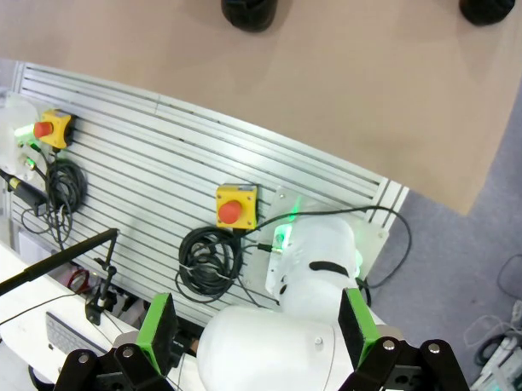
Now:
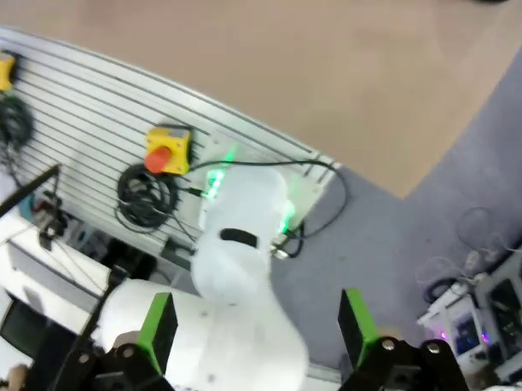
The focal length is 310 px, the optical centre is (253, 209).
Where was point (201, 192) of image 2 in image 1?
[271, 247]
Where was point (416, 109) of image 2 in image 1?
[464, 125]
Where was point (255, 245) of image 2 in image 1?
[345, 274]
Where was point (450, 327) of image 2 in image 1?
[505, 384]
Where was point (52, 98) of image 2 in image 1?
[110, 161]
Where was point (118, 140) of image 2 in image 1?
[179, 204]
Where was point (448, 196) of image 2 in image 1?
[486, 251]
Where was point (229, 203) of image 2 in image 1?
[308, 245]
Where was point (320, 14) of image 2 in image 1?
[376, 54]
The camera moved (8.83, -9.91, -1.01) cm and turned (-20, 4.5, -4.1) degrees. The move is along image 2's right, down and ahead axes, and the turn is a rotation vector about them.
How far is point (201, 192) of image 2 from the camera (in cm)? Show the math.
Same point in image 1: (271, 247)
Lens distortion: small
Without the rotation = (271, 247) rotated by (20, -4.5, 4.1) degrees = (248, 138)
Disparity in y = 138 - 192 = -54 px
Pixels from centre = 138 - 209 = -71 px
Depth = (focal length · move down - pixels from centre · move ahead) / disparity = (310 · (-9.91) - (-71) · (-1.01)) / (-54) = (-3072.1 - 71.71) / (-54) = -3143.81 / (-54) = 58.2 cm
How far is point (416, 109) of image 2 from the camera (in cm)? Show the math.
Same point in image 1: (464, 125)
Lens distortion: too large to triangulate
Depth by eye ≈ 34.5 cm
